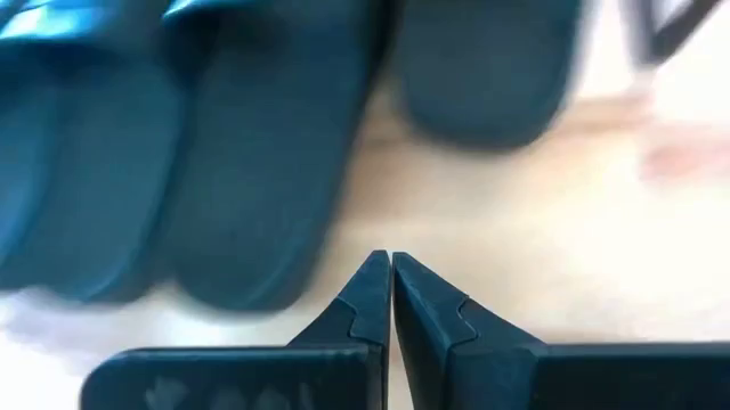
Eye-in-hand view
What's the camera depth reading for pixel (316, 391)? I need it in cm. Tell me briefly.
Pixel (316, 391) lies at roughly 3.5 cm from the camera.
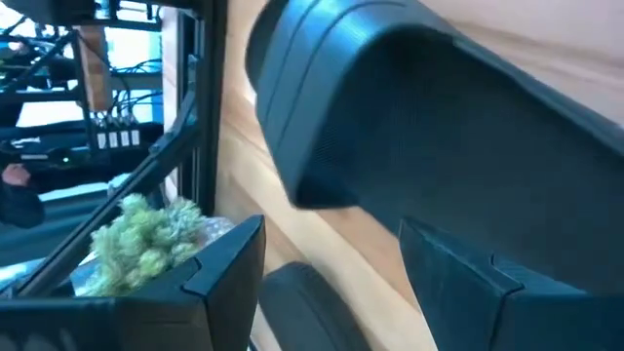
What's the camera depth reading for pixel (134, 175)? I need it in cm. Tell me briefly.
Pixel (134, 175) lies at roughly 31.3 cm from the camera.
